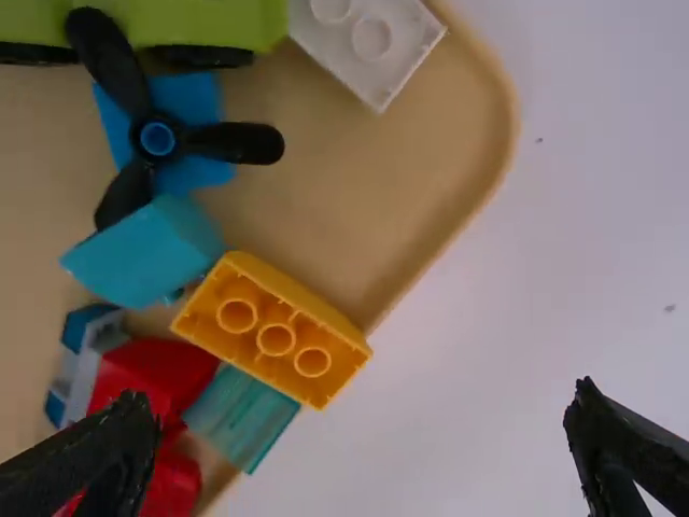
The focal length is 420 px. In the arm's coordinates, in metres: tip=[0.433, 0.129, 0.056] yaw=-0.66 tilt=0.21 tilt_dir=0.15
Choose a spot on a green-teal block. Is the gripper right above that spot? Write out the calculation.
Green-teal block: at (242, 416)
Where the gripper would land: (328, 300)
Offset right in the image ~ -0.034 m
Offset up in the image ~ -0.040 m
Image right, in the arm's axes = (cos(yaw), sin(yaw)) = (cos(-0.66), sin(-0.66)) = (0.790, -0.613)
Image up, in the arm's axes = (-sin(yaw), cos(yaw)) = (0.613, 0.790)
Move = offset right * image right + offset up * image up = -0.034 * (0.790, -0.613) + (-0.040) * (0.613, 0.790) = (-0.051, -0.011) m
Goal = tip + move = (0.433, 0.129) + (-0.051, -0.011) = (0.382, 0.118) m
Distance to move = sqrt((-0.051)**2 + (-0.011)**2) = 0.052 m
Lined up (within 0.02 m)? 0.052 >= 0.02, so no
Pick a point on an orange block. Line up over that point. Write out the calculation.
Orange block: at (275, 329)
Where the gripper would land: (328, 300)
Offset right in the image ~ -0.019 m
Offset up in the image ~ -0.008 m
Image right, in the arm's axes = (cos(yaw), sin(yaw)) = (cos(-0.66), sin(-0.66)) = (0.790, -0.613)
Image up, in the arm's axes = (-sin(yaw), cos(yaw)) = (0.613, 0.790)
Move = offset right * image right + offset up * image up = -0.019 * (0.790, -0.613) + (-0.008) * (0.613, 0.790) = (-0.020, 0.005) m
Goal = tip + move = (0.433, 0.129) + (-0.020, 0.005) = (0.413, 0.134) m
Distance to move = sqrt((-0.020)**2 + 0.005**2) = 0.021 m
Lined up before the move (within 0.02 m)? 0.021 >= 0.02, so no
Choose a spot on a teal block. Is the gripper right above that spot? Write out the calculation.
Teal block: at (141, 260)
Where the gripper would land: (328, 300)
Offset right in the image ~ -0.057 m
Offset up in the image ~ 0.024 m
Image right, in the arm's axes = (cos(yaw), sin(yaw)) = (cos(-0.66), sin(-0.66)) = (0.790, -0.613)
Image up, in the arm's axes = (-sin(yaw), cos(yaw)) = (0.613, 0.790)
Move = offset right * image right + offset up * image up = -0.057 * (0.790, -0.613) + 0.024 * (0.613, 0.790) = (-0.030, 0.054) m
Goal = tip + move = (0.433, 0.129) + (-0.030, 0.054) = (0.403, 0.183) m
Distance to move = sqrt((-0.030)**2 + 0.054**2) = 0.062 m
Lined up (within 0.02 m)? 0.062 >= 0.02, so no
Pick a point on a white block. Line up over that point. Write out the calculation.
White block: at (371, 49)
Where the gripper would land: (328, 300)
Offset right in the image ~ 0.015 m
Offset up in the image ~ 0.085 m
Image right, in the arm's axes = (cos(yaw), sin(yaw)) = (cos(-0.66), sin(-0.66)) = (0.790, -0.613)
Image up, in the arm's axes = (-sin(yaw), cos(yaw)) = (0.613, 0.790)
Move = offset right * image right + offset up * image up = 0.015 * (0.790, -0.613) + 0.085 * (0.613, 0.790) = (0.064, 0.058) m
Goal = tip + move = (0.433, 0.129) + (0.064, 0.058) = (0.497, 0.187) m
Distance to move = sqrt(0.064**2 + 0.058**2) = 0.086 m
Lined up before the move (within 0.02 m)? 0.086 >= 0.02, so no
